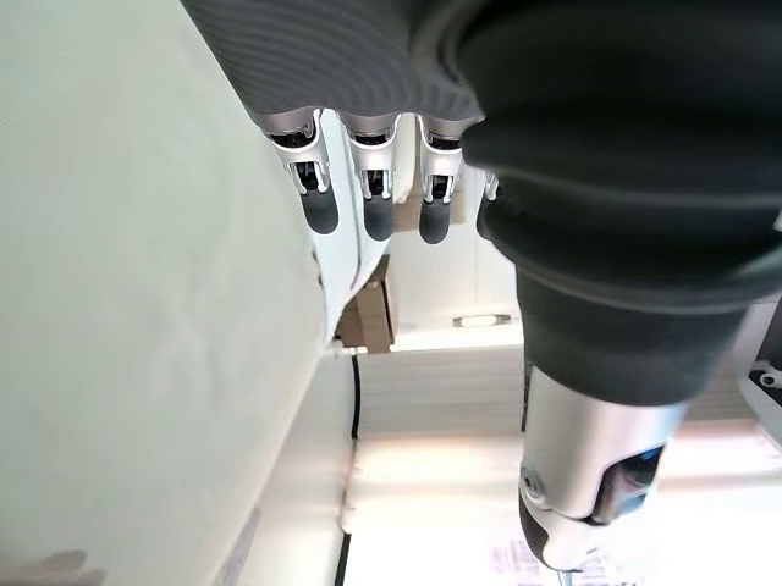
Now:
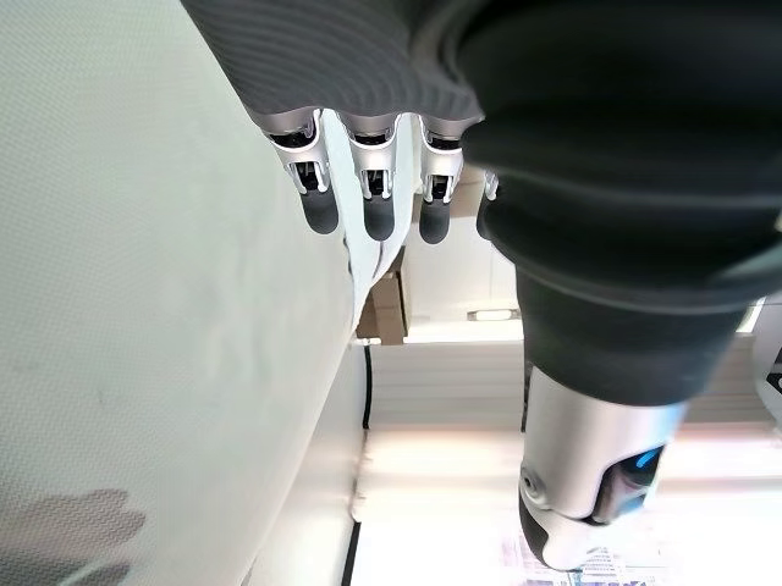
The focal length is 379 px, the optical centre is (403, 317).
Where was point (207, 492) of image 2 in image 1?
[156, 516]
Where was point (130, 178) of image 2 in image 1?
[61, 202]
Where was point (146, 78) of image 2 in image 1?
[79, 102]
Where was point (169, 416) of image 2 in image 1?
[110, 441]
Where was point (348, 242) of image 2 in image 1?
[319, 255]
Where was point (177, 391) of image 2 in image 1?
[119, 414]
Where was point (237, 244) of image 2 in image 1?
[187, 262]
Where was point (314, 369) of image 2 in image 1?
[281, 383]
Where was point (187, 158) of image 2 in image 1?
[127, 179]
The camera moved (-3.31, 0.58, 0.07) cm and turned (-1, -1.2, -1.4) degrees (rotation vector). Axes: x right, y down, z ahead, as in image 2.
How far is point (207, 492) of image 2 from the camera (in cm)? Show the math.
Match in image 1: (156, 516)
Lens distortion: small
Corrected for the turn = (156, 516) rotated by (1, 1.2, 1.4) degrees = (165, 499)
Disparity in x = 165 - 207 = -42 px
Pixels from centre = 165 - 403 = -238 px
Depth = (focal length * move right - pixels from centre * move ahead) / disparity = (379 * (-3.31) - (-238) * 0.07) / (-42) = (-1254.49 - (-16.66)) / (-42) = -1237.83 / (-42) = 29.5 cm
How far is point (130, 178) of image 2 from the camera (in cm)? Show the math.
Match in image 1: (61, 202)
Lens distortion: small
Corrected for the turn = (61, 202) rotated by (1, 1.2, 1.4) degrees = (76, 189)
Disparity in x = 76 - 130 = -54 px
Pixels from centre = 76 - 403 = -327 px
Depth = (focal length * move right - pixels from centre * move ahead) / disparity = (379 * (-3.31) - (-327) * 0.07) / (-54) = (-1254.49 - (-22.89)) / (-54) = -1231.6 / (-54) = 22.8 cm
